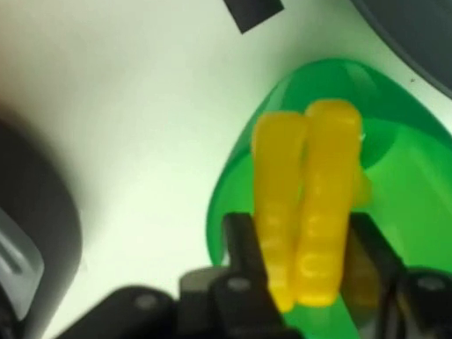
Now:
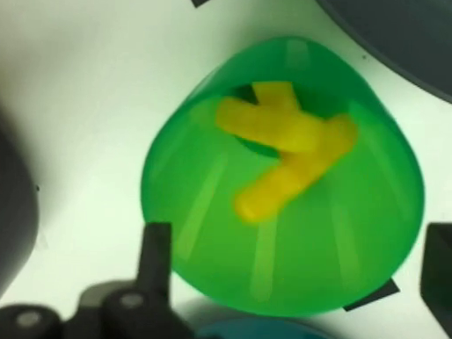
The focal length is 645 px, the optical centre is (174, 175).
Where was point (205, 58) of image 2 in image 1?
[252, 83]
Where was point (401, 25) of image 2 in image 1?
out of view
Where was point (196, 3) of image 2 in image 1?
[242, 29]
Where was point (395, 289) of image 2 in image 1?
hidden
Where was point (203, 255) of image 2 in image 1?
hidden
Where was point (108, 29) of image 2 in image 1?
[153, 55]
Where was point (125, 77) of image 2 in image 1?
[169, 102]
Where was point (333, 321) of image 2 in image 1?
out of view
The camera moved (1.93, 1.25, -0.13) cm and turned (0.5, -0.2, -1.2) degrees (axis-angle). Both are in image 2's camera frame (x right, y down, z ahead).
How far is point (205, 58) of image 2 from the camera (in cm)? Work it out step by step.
In image 1: (252, 83)
Lens distortion: small
With the camera's turn undone = (252, 83) rotated by (-0.5, 0.2, 1.2) degrees = (256, 90)
Shift in x = 256 - 205 = 51 px
Pixels from centre = 256 - 174 = 82 px
Depth = (focal length · move right - pixels from centre · move ahead) / shift = (645 · 1.93 - 82 · (-0.13)) / 51 = (1244.85 - (-10.66)) / 51 = 1255.51 / 51 = 24.6 cm
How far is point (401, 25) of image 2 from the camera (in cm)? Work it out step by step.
In image 1: out of view, so can't triangulate
Depth ≈ 20.4 cm
